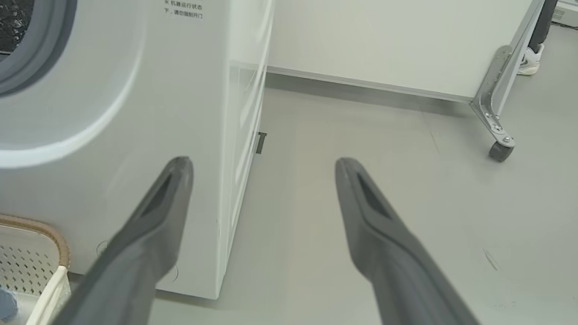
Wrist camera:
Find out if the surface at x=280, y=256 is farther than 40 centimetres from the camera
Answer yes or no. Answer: yes
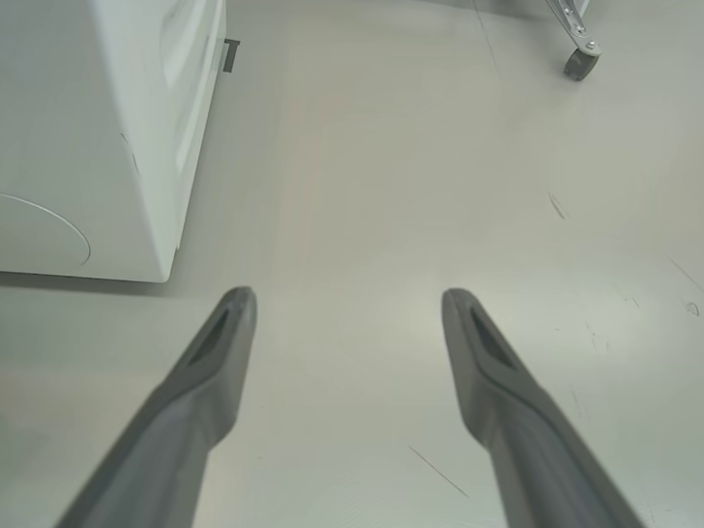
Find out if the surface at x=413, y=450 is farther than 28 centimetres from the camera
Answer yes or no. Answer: yes
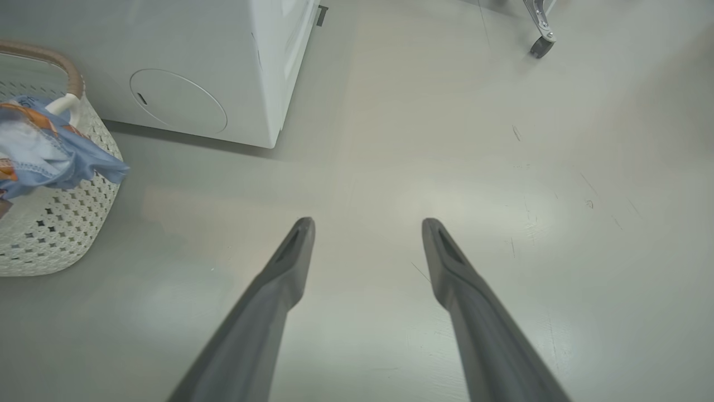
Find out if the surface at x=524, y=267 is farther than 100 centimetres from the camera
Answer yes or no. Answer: no
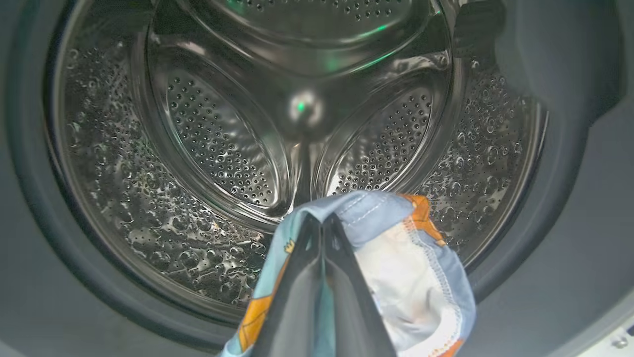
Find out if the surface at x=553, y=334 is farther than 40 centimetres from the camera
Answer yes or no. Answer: no
